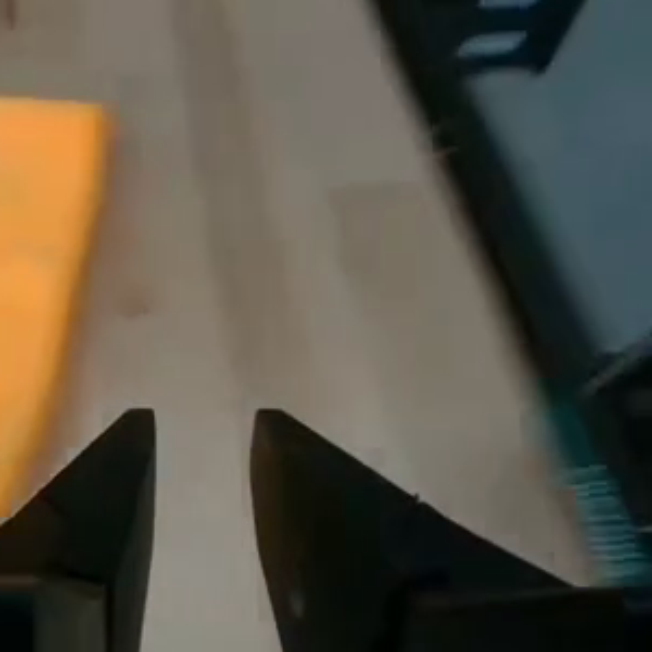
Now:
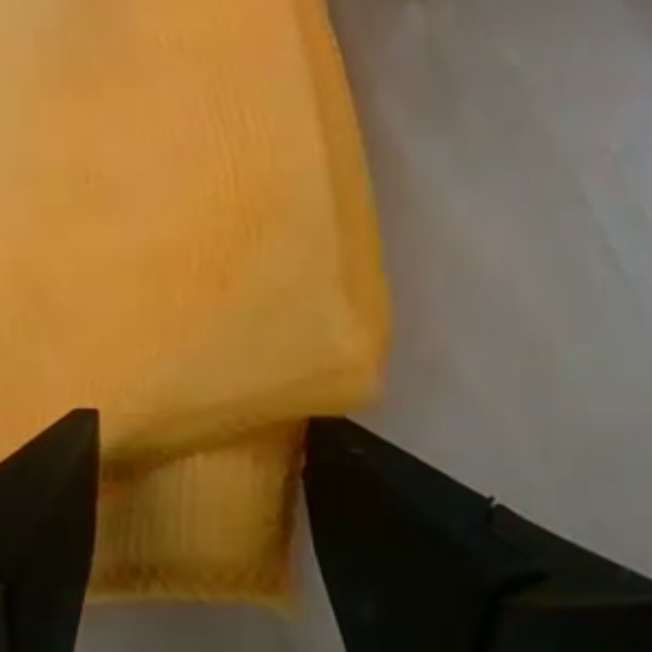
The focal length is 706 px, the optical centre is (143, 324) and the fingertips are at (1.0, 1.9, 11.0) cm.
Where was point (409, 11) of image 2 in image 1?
[125, 322]
